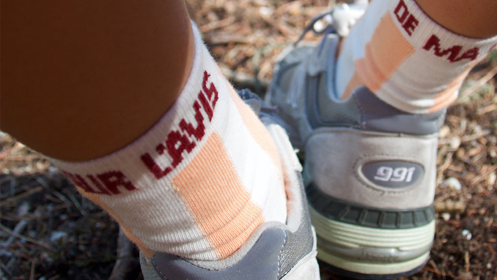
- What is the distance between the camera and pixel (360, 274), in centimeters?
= 51.1
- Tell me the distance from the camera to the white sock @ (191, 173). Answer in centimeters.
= 37.0
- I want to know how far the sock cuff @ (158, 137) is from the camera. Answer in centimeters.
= 35.0
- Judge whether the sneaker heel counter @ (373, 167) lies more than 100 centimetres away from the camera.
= No
